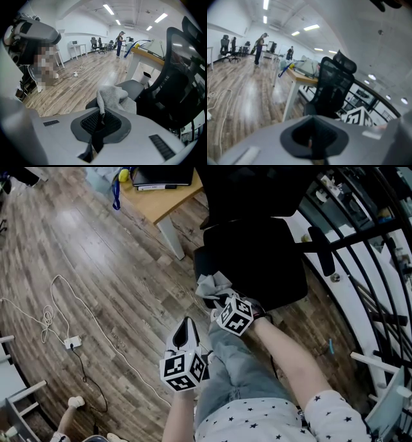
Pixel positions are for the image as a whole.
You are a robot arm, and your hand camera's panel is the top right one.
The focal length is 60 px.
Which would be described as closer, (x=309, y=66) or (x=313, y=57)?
(x=309, y=66)

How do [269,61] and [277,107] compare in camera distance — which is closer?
[277,107]

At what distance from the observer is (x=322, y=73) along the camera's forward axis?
51.6 centimetres

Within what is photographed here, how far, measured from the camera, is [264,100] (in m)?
0.89

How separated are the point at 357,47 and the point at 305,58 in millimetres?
3110

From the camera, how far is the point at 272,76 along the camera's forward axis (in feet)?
6.21

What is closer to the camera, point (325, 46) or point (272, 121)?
point (272, 121)

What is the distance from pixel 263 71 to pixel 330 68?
2.50 meters

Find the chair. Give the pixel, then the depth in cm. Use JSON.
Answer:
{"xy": [336, 84], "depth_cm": 57.5}

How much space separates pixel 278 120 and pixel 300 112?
17.66 inches

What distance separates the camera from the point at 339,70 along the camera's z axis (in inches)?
22.11

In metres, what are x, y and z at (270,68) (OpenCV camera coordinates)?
(-1.976, -0.753, 2.585)

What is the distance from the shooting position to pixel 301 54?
17.282ft

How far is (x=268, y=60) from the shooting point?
159.78 inches

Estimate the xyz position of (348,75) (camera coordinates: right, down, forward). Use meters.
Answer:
(0.467, -0.096, 0.597)

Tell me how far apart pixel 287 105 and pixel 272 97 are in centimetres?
77.7

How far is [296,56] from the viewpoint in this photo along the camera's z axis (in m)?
5.12

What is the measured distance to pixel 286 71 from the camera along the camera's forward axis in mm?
576
